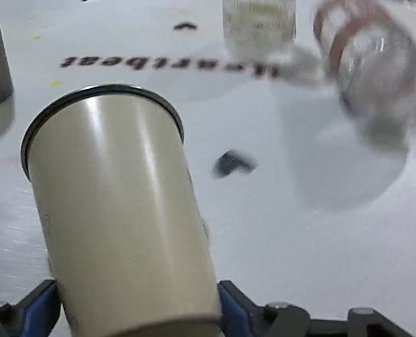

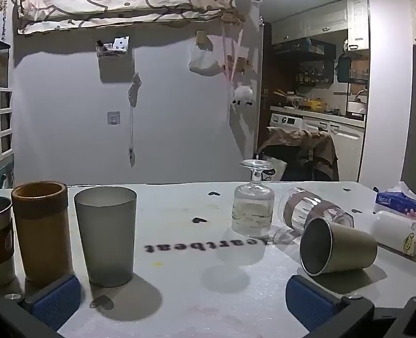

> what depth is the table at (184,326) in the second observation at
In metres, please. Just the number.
0.294
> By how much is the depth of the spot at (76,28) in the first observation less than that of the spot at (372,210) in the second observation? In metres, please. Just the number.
0.256
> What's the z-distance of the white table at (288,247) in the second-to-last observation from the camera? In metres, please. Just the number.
0.197
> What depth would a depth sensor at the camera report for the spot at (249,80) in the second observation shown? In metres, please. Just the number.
1.395
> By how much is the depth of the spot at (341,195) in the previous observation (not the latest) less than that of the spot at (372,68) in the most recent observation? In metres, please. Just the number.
1.710
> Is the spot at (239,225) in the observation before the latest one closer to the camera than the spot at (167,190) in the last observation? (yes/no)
yes
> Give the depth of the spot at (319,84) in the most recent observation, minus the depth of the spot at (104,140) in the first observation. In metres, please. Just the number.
3.159
